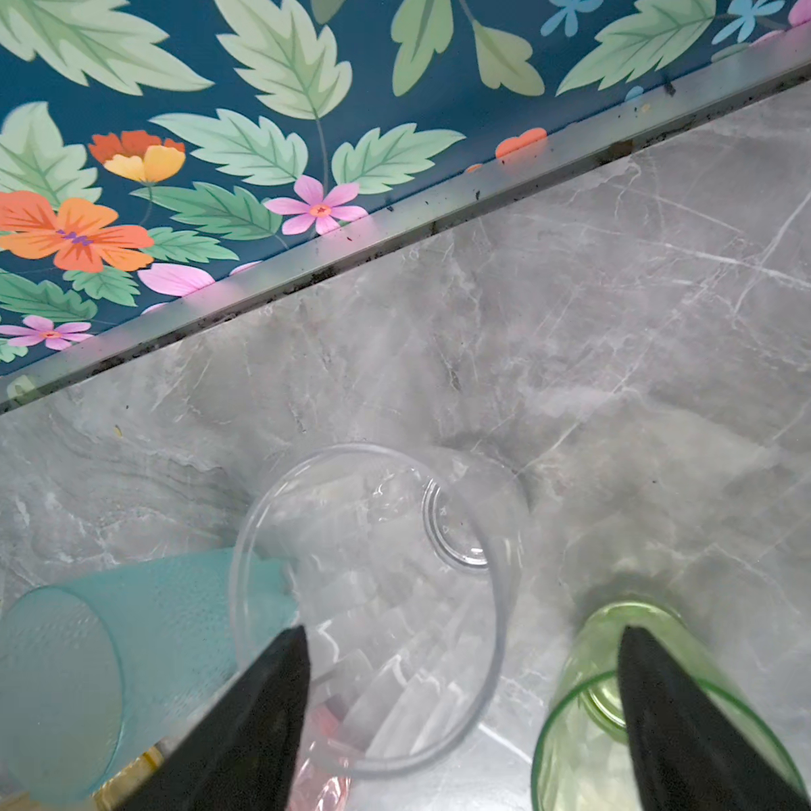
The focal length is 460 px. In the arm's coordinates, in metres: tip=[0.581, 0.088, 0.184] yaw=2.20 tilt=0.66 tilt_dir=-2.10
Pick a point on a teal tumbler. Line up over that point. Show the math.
Teal tumbler: at (111, 657)
Where the gripper would land: (542, 528)
Error right in the picture ≈ -0.154 m
Error up in the picture ≈ -0.035 m
Picture right, in the arm's axes = (cos(yaw), sin(yaw)) = (cos(2.20), sin(2.20)) = (-0.589, 0.808)
Picture up, in the arm's axes = (-sin(yaw), cos(yaw)) = (-0.808, -0.589)
Move = error right * picture right + error up * picture up = -0.154 * (-0.589, 0.808) + (-0.035) * (-0.808, -0.589) = (0.119, -0.104) m
New position = tip + move = (0.581, 0.088) + (0.119, -0.104) = (0.700, -0.016) m
Distance to move = sqrt(0.119^2 + (-0.104)^2) = 0.158 m
Lined up already (within 0.02 m)? 0.158 >= 0.02, so no
